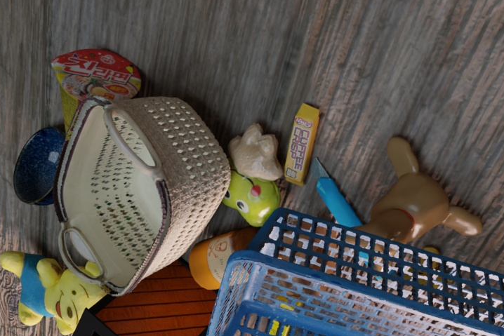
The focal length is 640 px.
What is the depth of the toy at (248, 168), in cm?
75.8
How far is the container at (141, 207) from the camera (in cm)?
77.6
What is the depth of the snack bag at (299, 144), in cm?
72.3
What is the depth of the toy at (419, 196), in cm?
66.1
